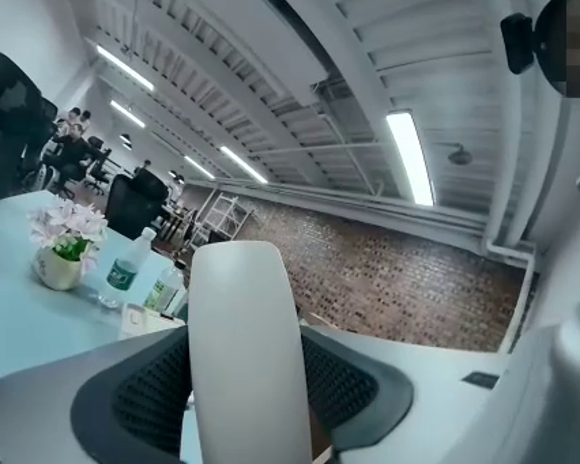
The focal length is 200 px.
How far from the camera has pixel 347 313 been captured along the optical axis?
2822 millimetres

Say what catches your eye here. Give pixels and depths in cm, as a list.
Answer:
- handset [247,398]: 7.3 cm

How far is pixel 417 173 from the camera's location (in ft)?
5.818

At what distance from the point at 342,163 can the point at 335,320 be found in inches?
92.73

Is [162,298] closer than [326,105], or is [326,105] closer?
[162,298]

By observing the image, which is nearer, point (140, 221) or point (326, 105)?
point (140, 221)

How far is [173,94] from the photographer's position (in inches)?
116.37

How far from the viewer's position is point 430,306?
7.519 ft

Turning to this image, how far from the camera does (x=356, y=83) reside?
152.4cm

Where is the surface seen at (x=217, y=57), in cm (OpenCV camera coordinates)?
(-83.5, -225.8, 202.7)

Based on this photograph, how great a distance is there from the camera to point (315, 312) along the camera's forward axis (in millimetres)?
3078

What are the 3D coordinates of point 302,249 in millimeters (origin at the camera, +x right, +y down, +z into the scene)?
(238, 321, 3757)

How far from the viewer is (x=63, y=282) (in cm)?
27.6

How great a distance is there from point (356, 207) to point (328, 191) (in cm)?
55.0

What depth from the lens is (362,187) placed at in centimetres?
350.3

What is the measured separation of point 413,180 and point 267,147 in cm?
280.2

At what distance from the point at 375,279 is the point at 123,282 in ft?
9.793

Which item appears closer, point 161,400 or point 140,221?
point 161,400
